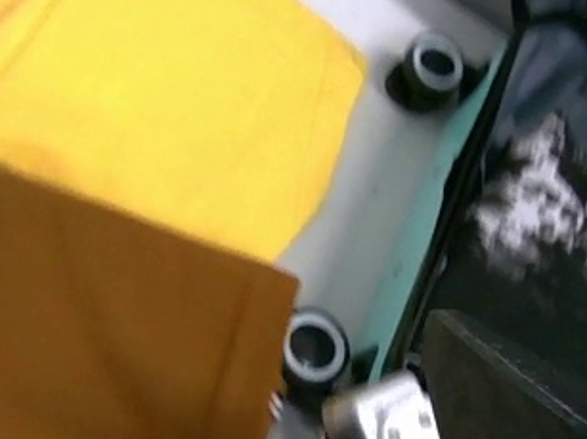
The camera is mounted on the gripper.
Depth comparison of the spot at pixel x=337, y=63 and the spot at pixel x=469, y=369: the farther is the spot at pixel x=337, y=63.
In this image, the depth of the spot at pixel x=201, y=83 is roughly 55 cm.
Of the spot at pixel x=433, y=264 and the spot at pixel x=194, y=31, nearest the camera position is the spot at pixel x=433, y=264.
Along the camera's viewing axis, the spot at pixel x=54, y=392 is 42 cm out.
